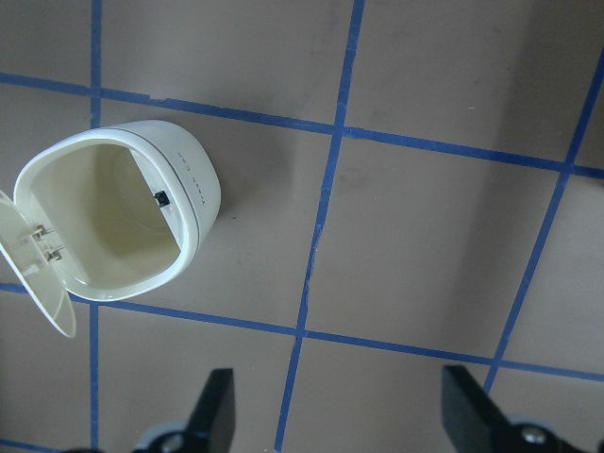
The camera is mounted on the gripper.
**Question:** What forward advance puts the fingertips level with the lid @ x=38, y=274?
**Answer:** 16.3 cm.

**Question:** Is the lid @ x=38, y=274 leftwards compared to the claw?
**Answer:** Yes.

